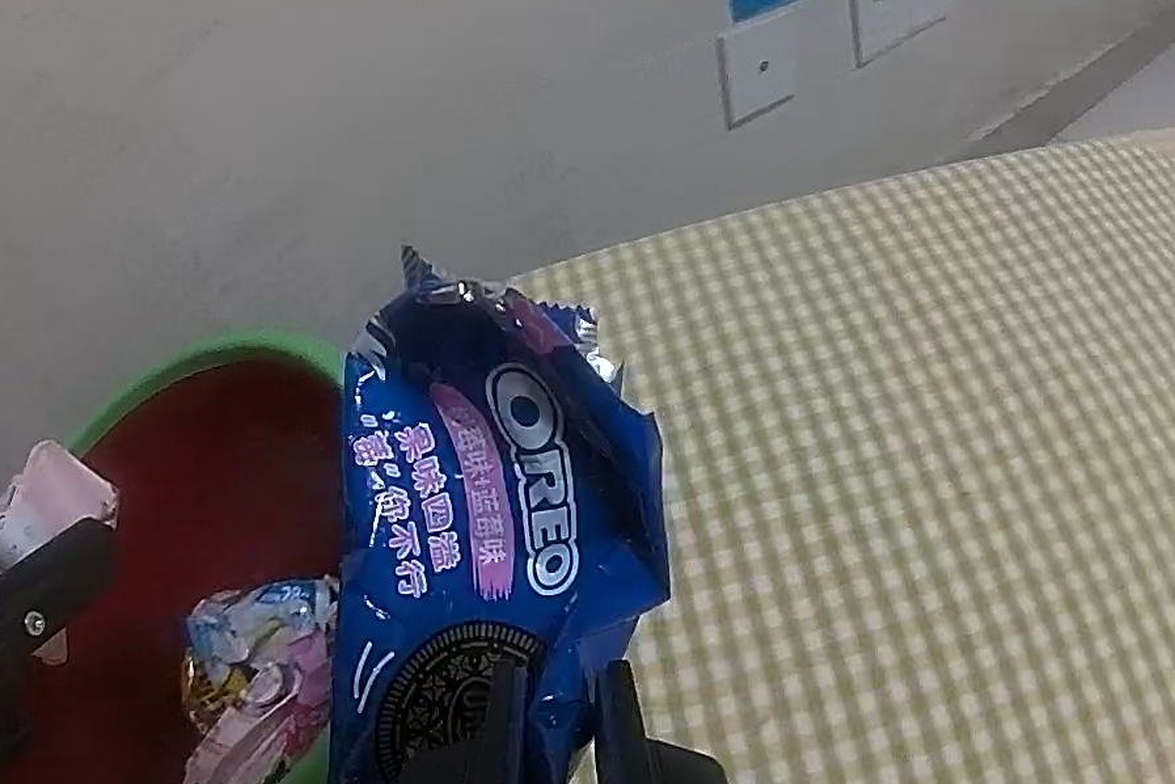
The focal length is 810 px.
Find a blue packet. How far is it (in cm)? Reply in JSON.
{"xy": [499, 468], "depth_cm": 13.0}
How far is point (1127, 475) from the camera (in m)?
0.23
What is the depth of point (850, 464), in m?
0.27
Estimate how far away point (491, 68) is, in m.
0.49
